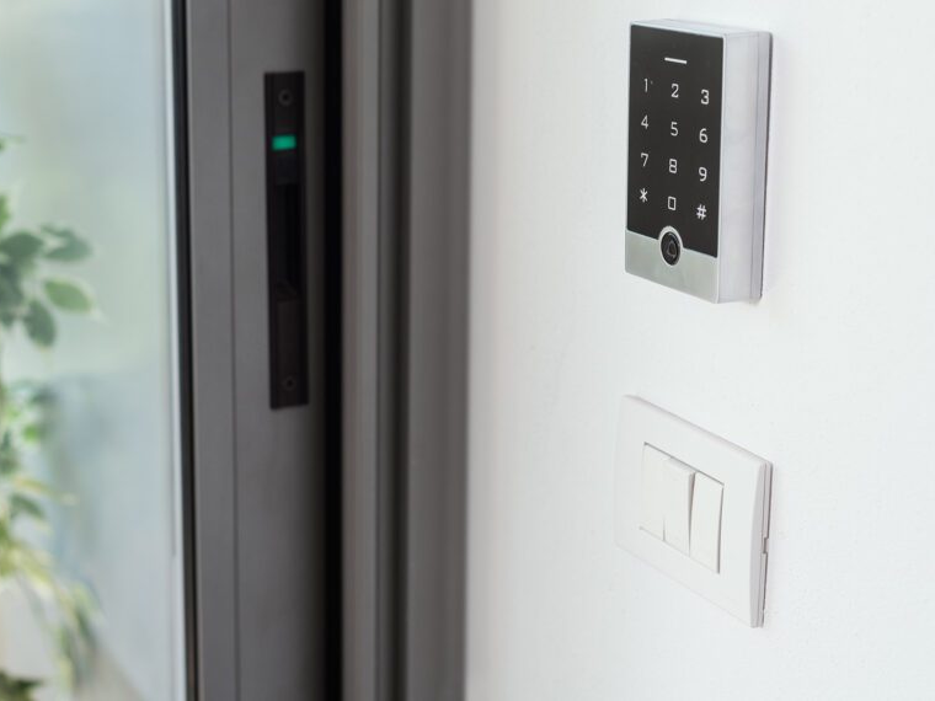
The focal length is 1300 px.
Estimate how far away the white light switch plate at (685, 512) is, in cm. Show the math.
Endpoints: (624, 397), (759, 627)
Actual span ≈ 14.3 cm
Span in pixels = sqrt((759 - 624)^2 + (627 - 397)^2) = 267 px
Depth = focal length * actual span / span in pixels = 1300 * 14.3 / 267 = 69.6 cm
